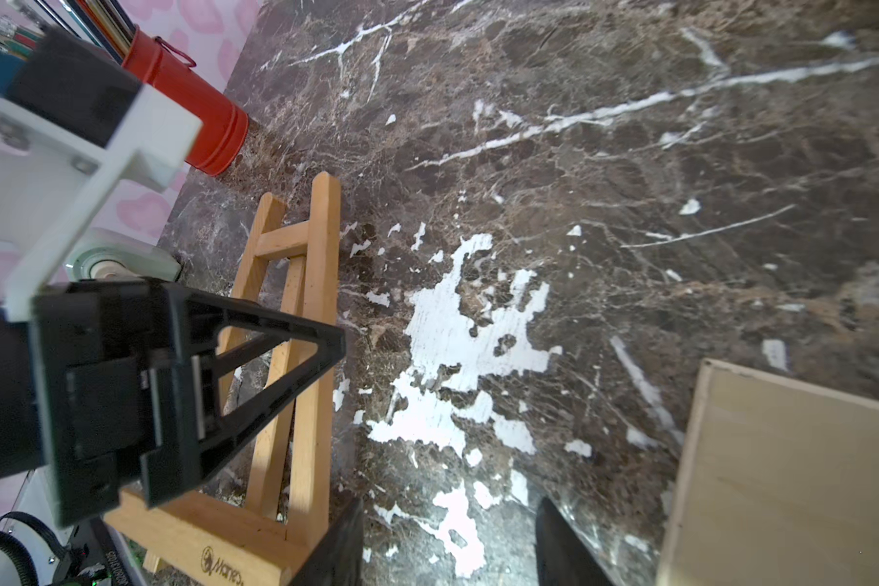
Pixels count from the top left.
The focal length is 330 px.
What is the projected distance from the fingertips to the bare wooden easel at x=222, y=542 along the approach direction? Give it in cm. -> 3.4 cm
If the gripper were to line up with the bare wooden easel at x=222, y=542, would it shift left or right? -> left
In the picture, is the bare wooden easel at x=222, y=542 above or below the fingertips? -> below
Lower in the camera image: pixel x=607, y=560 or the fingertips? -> pixel x=607, y=560
